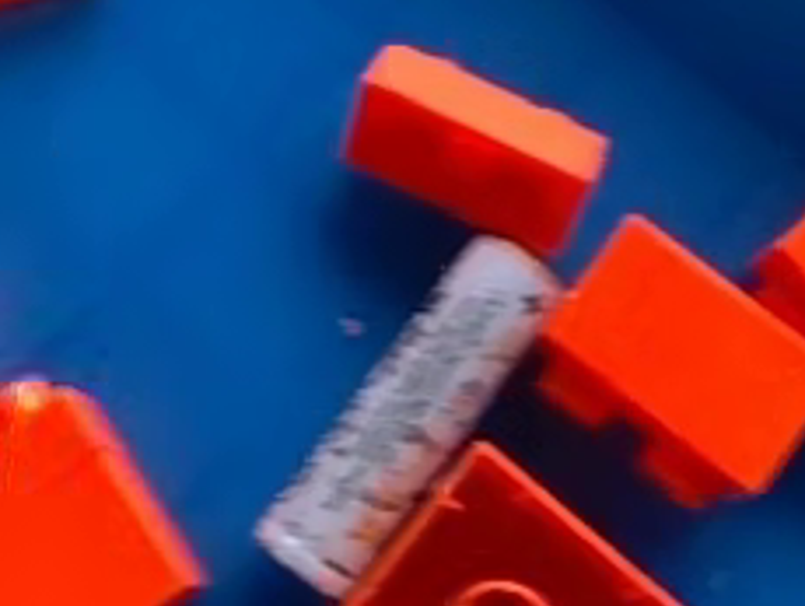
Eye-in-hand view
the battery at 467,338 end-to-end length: 44 mm
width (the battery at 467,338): 13 mm
